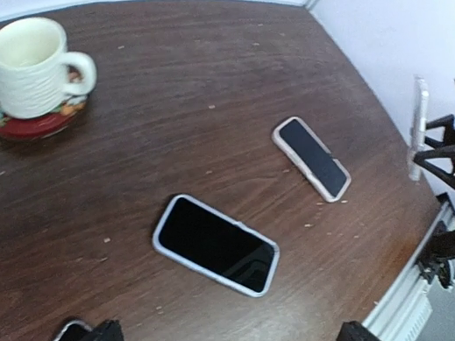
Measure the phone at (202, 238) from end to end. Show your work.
Physical size: about 15.6 cm
Edges: (161, 217), (273, 275)
Apparent size = sqrt((273 - 161)^2 + (275 - 217)^2) = 126 px
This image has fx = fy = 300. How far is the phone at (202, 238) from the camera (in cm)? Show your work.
Distance = focal length * physical size / apparent size = 300 * 15.6 / 126 = 37.1 cm
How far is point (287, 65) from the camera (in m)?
0.573
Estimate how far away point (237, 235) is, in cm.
36.1
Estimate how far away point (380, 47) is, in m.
0.695
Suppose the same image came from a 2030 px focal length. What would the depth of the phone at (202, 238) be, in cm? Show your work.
Distance = focal length * physical size / apparent size = 2030 * 15.6 / 126 = 251.3 cm
